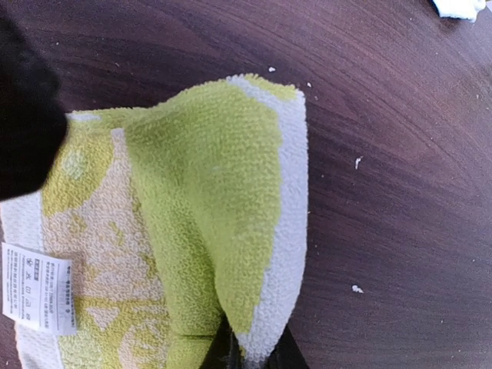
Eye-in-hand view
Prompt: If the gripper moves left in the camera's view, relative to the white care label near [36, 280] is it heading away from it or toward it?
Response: toward it

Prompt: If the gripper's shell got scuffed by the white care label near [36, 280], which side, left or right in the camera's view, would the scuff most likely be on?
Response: left

